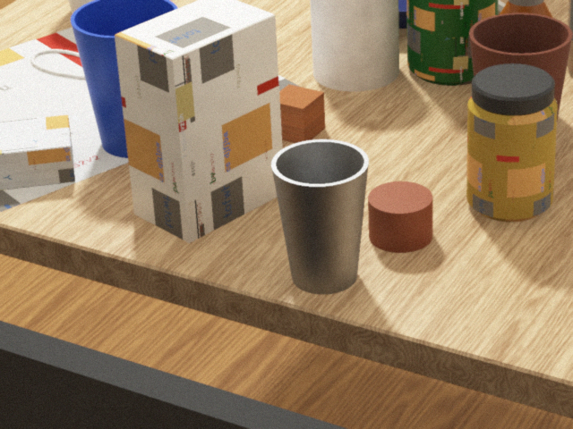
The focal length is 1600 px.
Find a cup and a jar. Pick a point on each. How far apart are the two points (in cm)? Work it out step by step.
Cup: pixel (321, 212), depth ≈ 108.8 cm
Jar: pixel (511, 142), depth ≈ 116.3 cm
Offset in the image plane ≈ 14.9 cm
Depth offset = 116.3 - 108.8 = 7.5 cm
Straight-line distance = √(offset in the image plane² + depth offset²) = √(14.9² + 7.5²) = 16.7 cm
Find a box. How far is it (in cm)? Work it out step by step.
Location: (200, 114)
Opposite edges: (124, 129), (279, 112)
Apparent span = √((279 - 124)² + (129 - 112)²) = 156 px
Actual span ≈ 11.9 cm
Depth = focal length · actual span / apparent span = 1600 · 11.9 / 156 = 122.1 cm
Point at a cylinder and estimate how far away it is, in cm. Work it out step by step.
Location: (400, 216)
Opposite edges: (368, 217), (431, 217)
Apparent span = 431 - 368 = 63 px
Actual span ≈ 4.7 cm
Depth = focal length · actual span / apparent span = 1600 · 4.7 / 63 = 119.4 cm
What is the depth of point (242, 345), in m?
2.152
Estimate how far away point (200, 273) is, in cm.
116.3
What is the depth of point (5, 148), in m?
1.272
